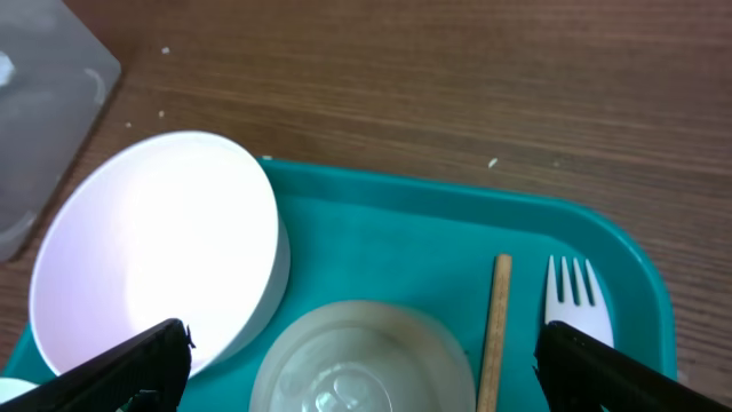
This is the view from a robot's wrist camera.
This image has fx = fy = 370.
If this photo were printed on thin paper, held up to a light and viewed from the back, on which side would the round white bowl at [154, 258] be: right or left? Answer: right
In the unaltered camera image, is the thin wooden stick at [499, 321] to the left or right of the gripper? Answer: right
